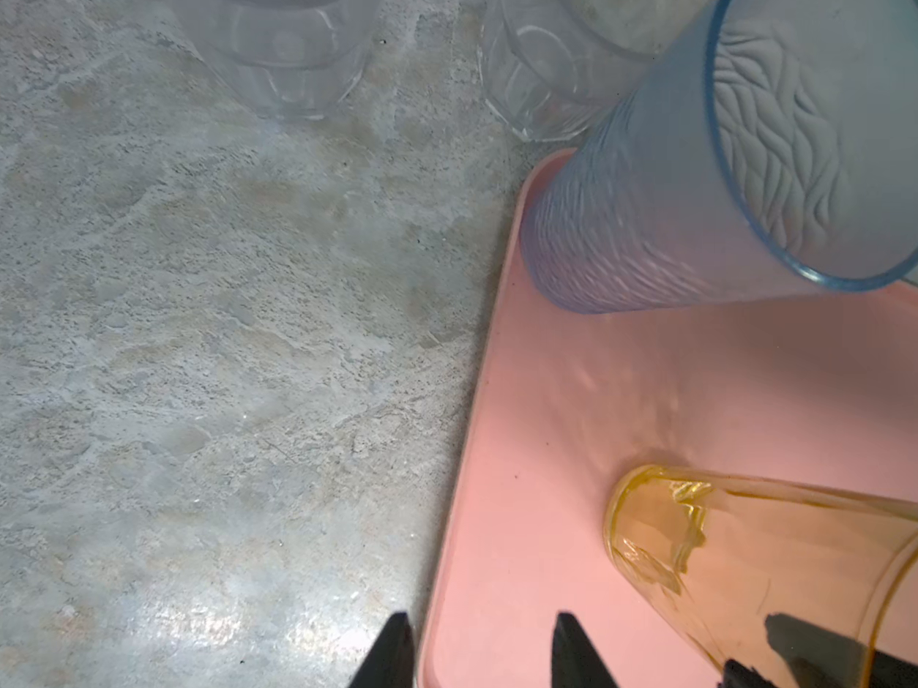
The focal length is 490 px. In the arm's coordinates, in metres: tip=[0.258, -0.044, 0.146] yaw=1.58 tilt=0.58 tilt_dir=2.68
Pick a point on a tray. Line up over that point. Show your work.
Tray: pixel (865, 391)
Spot straight below the gripper: (399, 479)
Error right in the picture ≈ 0.289 m
Error up in the picture ≈ 0.032 m
Picture right, in the arm's axes = (cos(yaw), sin(yaw)) = (cos(1.58), sin(1.58)) = (-0.009, 1.000)
Picture up, in the arm's axes = (-sin(yaw), cos(yaw)) = (-1.000, -0.009)
Move = error right · picture right + error up · picture up = 0.289 · (-0.009, 1.000) + 0.032 · (-1.000, -0.009) = (-0.035, 0.289) m
Goal = tip + move = (0.258, -0.044) + (-0.035, 0.289) = (0.223, 0.245) m
Distance to move = √((-0.035)² + 0.289²) = 0.291 m
Lined up already (within 0.02 m)? 0.291 ≥ 0.02, so no
